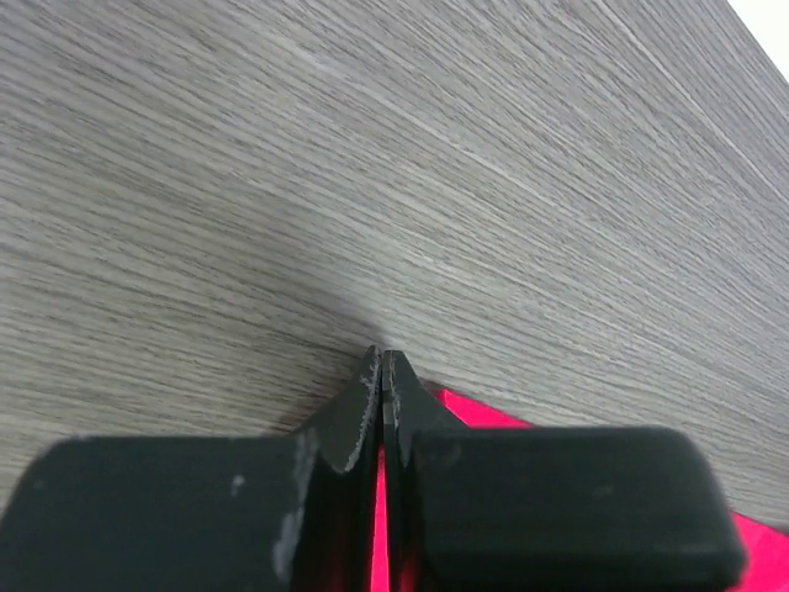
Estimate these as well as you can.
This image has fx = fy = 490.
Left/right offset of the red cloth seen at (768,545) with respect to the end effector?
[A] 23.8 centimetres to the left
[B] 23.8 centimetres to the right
[B] 23.8 centimetres to the right

